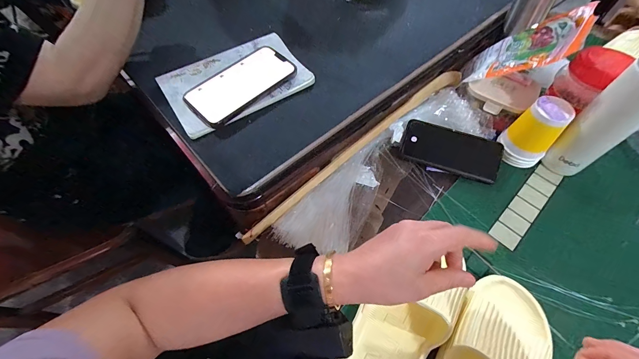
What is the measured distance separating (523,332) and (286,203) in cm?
32.6

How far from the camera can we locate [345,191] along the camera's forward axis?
460mm

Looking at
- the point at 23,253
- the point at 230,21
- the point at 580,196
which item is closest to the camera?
the point at 580,196

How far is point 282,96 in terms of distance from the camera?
1.429 ft

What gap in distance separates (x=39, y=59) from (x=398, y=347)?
58.1 centimetres

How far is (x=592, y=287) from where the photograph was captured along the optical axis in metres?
0.394

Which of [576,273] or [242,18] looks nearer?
[576,273]

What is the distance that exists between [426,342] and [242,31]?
0.567m

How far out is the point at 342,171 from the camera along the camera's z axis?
18.69 inches

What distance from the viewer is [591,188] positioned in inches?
18.46

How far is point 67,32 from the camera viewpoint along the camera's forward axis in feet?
1.317

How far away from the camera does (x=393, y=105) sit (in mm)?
484

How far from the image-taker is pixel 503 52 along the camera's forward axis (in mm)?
511

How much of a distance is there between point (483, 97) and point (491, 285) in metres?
0.305

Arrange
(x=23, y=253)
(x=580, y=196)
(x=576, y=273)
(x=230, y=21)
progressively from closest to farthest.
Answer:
(x=576, y=273) → (x=580, y=196) → (x=230, y=21) → (x=23, y=253)

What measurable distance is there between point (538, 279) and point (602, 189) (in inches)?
8.16

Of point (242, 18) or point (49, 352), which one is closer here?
point (49, 352)

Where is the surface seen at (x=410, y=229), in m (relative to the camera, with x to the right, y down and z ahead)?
(0.083, 0.046, 0.266)

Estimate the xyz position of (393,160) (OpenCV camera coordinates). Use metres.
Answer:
(0.129, -0.033, 0.502)

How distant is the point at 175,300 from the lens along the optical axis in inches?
11.06

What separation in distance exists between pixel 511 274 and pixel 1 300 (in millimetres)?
1022

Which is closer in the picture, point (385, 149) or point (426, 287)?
point (426, 287)

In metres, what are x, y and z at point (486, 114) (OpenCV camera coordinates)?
(0.289, -0.113, 0.501)
